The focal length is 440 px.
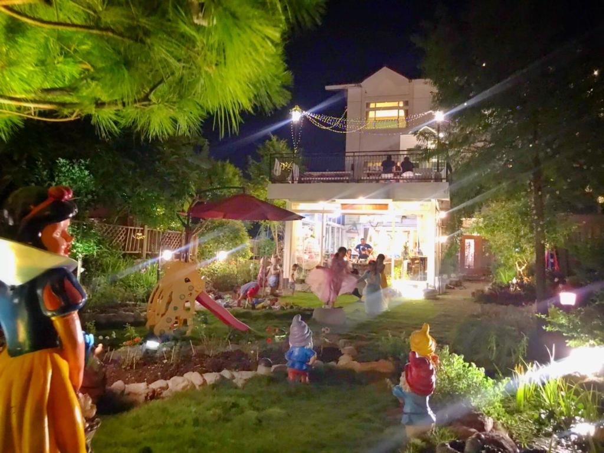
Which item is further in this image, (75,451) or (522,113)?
(522,113)

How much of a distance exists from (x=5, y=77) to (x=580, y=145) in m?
7.04

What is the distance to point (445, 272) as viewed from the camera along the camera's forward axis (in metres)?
15.8

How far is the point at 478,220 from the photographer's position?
12.3 metres

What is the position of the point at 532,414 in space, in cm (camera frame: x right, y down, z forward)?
(209, 171, 395)

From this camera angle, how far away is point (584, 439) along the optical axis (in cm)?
352

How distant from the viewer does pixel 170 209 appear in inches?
336

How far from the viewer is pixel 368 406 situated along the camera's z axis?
14.1ft

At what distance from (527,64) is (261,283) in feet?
26.4

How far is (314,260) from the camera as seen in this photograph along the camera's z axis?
629 inches

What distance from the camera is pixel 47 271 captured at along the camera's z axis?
1.69 metres

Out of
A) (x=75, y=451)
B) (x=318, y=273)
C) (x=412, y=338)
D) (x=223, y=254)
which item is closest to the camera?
(x=75, y=451)

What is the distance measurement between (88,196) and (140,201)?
41.4 inches

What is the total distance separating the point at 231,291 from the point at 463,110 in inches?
310

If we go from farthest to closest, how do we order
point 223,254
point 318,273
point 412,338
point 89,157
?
point 223,254 → point 318,273 → point 89,157 → point 412,338

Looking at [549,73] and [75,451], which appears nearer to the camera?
[75,451]

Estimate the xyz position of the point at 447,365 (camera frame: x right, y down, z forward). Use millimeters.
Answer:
(1457, 1395, 4363)

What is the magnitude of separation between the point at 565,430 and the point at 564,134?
4.55m

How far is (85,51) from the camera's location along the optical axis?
189 cm

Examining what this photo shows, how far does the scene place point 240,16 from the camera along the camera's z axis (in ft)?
4.82

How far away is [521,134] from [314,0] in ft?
20.7

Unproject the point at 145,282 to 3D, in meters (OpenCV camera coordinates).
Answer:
(-3.46, 1.24, 9.66)
